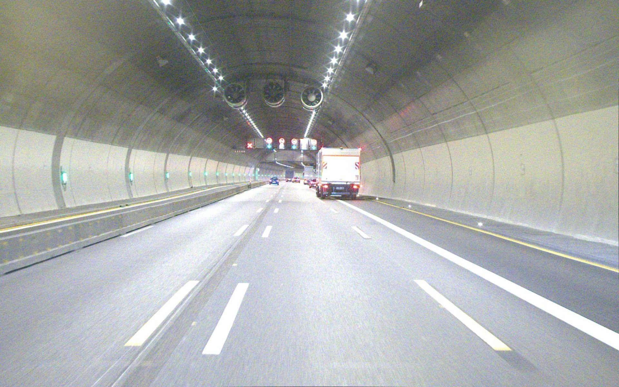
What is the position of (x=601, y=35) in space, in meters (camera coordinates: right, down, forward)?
(5.93, -3.09, 22.30)

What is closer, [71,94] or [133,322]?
[133,322]

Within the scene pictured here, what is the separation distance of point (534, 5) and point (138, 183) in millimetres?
43673

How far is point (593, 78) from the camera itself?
24.7 meters

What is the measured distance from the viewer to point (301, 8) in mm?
43369

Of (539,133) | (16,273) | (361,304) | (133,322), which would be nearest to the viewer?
(133,322)

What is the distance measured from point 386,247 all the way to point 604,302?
396 inches

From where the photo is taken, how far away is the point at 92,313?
11940mm

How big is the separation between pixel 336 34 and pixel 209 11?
7.54 meters

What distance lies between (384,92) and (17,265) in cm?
4467

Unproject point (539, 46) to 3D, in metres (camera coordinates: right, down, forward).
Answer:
(5.71, -3.49, 27.21)

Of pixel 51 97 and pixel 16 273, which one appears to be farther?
pixel 51 97

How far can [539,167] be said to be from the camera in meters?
32.9

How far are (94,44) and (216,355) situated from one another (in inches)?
1214

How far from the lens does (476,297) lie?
1398cm

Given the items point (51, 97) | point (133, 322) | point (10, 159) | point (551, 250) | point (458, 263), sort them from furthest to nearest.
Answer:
point (51, 97)
point (10, 159)
point (551, 250)
point (458, 263)
point (133, 322)

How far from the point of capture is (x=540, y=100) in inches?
1200

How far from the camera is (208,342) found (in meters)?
10.1

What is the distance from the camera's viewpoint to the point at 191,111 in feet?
251

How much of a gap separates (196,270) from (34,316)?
19.5 feet

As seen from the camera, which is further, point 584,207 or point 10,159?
point 10,159

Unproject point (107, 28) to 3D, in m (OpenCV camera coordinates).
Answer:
(-6.86, -5.49, 37.90)

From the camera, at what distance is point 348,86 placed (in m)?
69.7
